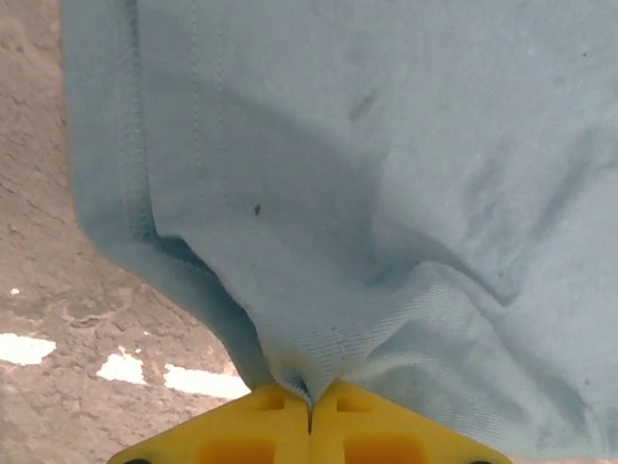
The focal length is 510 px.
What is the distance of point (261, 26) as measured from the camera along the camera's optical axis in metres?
0.138

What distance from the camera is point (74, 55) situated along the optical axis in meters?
0.128

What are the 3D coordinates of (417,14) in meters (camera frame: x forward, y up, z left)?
(0.149, 0.064, -0.032)

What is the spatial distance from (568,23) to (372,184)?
0.083m

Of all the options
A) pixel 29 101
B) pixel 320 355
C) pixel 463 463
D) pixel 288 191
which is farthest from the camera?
pixel 288 191

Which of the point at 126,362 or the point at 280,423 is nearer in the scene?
the point at 280,423

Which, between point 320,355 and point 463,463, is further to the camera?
point 320,355

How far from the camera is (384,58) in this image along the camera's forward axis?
0.489ft

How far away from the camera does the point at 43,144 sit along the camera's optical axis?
130mm

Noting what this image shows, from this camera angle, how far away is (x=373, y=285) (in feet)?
0.504

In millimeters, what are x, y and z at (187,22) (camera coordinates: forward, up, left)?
(133, 56, 33)

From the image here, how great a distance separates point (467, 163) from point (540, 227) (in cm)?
3.6

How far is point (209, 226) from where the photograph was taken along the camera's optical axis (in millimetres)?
141

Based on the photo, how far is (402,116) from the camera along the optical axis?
0.153 m

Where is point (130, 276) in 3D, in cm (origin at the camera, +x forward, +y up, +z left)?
(14.2, -1.3, 5.0)

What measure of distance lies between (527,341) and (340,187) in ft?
0.290

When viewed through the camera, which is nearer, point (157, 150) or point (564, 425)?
point (157, 150)

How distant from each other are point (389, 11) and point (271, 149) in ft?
0.175

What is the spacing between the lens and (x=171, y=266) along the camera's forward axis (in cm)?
14.0

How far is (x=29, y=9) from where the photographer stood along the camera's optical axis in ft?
0.404

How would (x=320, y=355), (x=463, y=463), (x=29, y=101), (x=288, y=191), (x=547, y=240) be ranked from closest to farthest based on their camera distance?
(x=463, y=463)
(x=320, y=355)
(x=29, y=101)
(x=288, y=191)
(x=547, y=240)

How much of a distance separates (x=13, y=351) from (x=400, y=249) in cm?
11.5

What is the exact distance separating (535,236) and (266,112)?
0.100 meters
